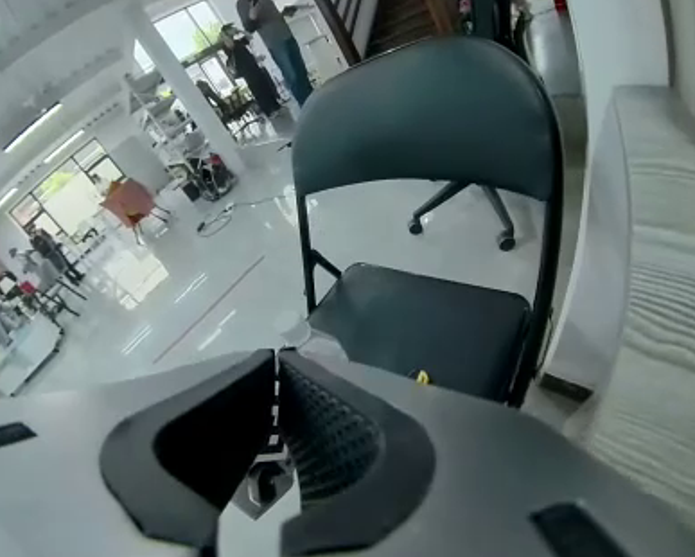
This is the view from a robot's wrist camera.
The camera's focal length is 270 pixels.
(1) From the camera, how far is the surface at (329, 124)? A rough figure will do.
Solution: Roughly 0.4m
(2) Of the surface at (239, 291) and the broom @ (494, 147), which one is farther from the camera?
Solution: No broom in view
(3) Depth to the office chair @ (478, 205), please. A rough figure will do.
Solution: Roughly 1.1m
